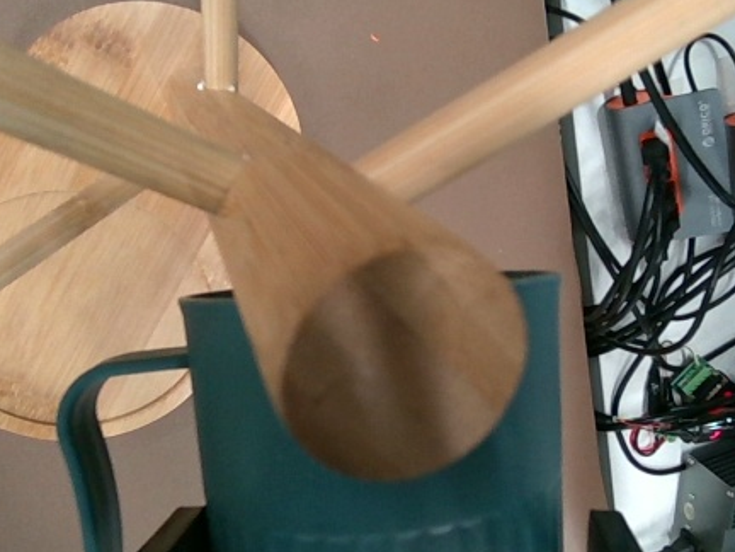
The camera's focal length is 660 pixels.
Prompt: Say which is more distant from the camera: the spot at pixel (269, 86) or the spot at pixel (162, 135).
Response: the spot at pixel (269, 86)

Prompt: Estimate depth: the spot at pixel (387, 546).
Response: 4.2 inches

Prompt: I'd like the distance from the camera to the spot at pixel (79, 368).
Response: 13.2 inches

Prompt: Estimate how far from the lens the spot at pixel (555, 210) is.
Response: 15.8 inches

Prompt: How far is the spot at pixel (286, 506) located from the spot at pixel (162, 135)?
Response: 2.5 inches

